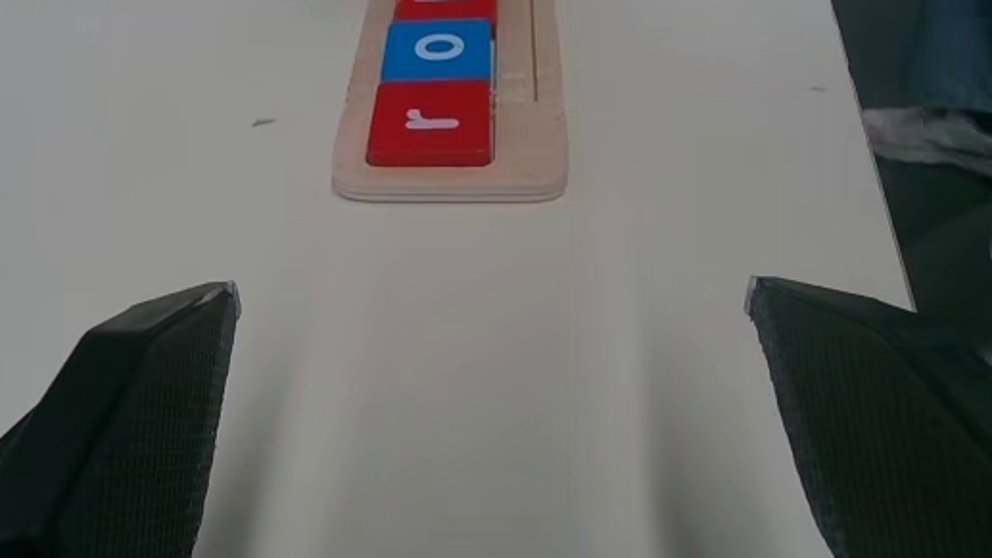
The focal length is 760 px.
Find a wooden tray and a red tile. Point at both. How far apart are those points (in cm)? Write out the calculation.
Wooden tray: pixel (528, 173), depth ≈ 18.6 cm
Red tile: pixel (428, 125), depth ≈ 19.2 cm
Offset in the image plane ≈ 2.8 cm
Depth offset = 19.2 - 18.6 = 0.6 cm
Total distance = √(offset in the image plane² + depth offset²) = √(2.8² + 0.6²) = 2.9 cm
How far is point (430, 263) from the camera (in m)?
0.172
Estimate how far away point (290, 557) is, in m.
0.129
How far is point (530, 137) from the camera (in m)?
0.194
